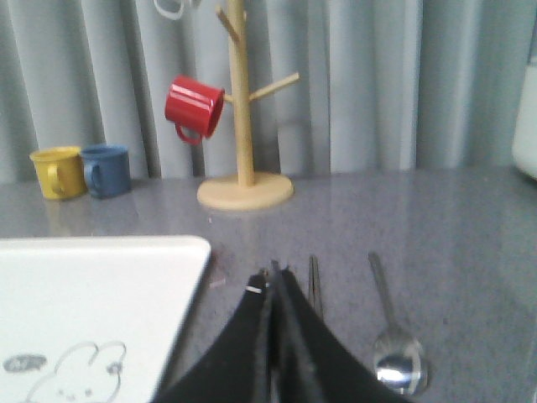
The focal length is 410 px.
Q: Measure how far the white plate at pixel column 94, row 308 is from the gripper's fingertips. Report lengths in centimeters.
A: Estimated at 30.0 cm.
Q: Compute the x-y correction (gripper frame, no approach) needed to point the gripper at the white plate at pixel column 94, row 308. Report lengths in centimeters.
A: Move 15.5 cm to the left and 15.3 cm down.
